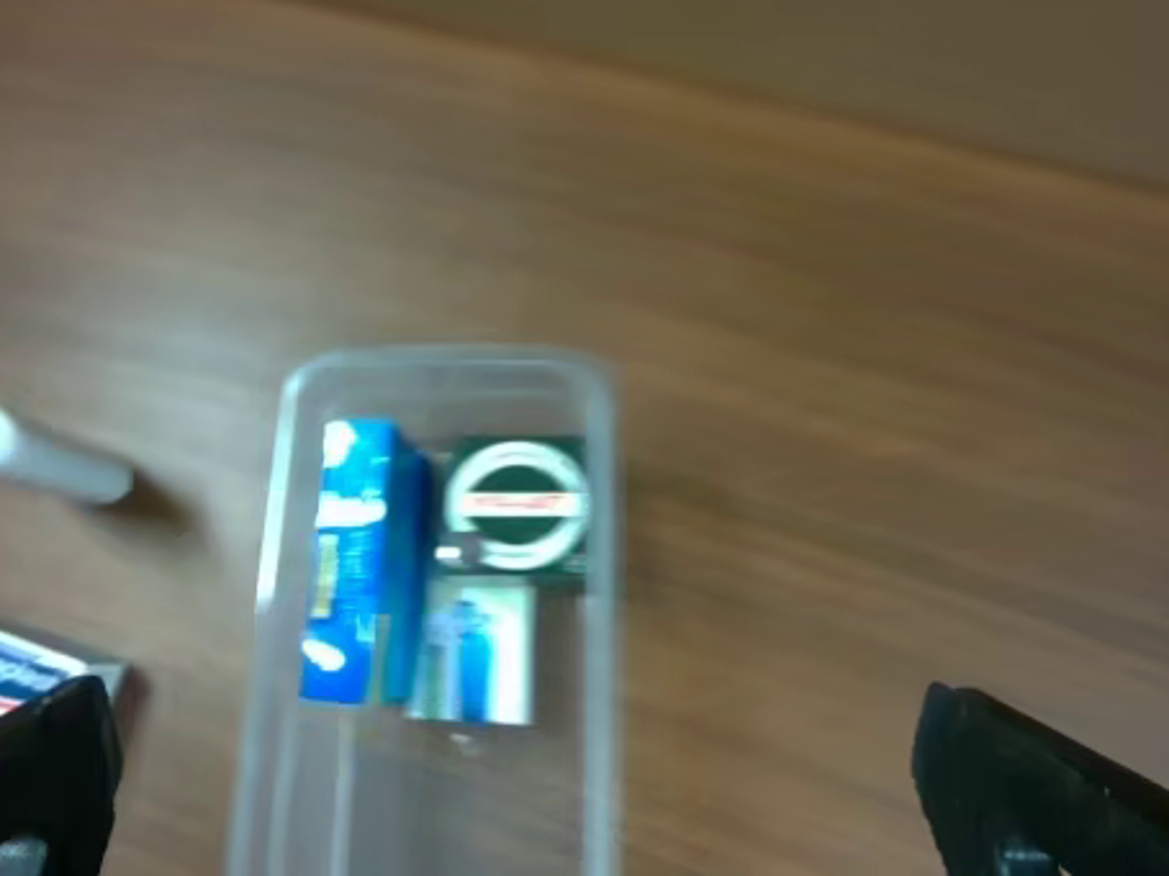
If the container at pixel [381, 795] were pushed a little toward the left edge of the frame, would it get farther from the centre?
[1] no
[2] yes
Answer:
[2] yes
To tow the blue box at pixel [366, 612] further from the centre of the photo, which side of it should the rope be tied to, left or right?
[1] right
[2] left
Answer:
[2] left
